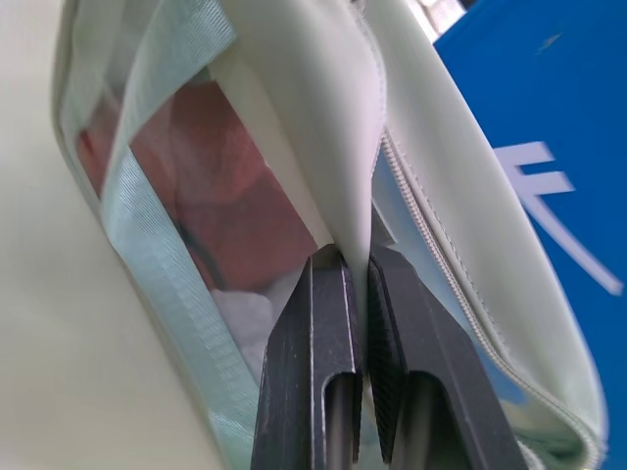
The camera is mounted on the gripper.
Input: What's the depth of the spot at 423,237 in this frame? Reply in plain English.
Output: It's 3.8 inches away.
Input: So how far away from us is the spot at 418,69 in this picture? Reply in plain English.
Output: 3.9 inches or so.
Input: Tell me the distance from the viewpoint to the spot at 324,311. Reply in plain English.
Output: That's 2.6 inches.
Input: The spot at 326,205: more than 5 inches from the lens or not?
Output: no
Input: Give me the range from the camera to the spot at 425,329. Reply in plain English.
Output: 2.5 inches from the camera.
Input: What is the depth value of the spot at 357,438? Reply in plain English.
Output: 2.6 inches or so.
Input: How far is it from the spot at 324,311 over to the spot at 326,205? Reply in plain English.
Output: It comes to 0.9 inches.
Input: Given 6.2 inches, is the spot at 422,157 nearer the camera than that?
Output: yes
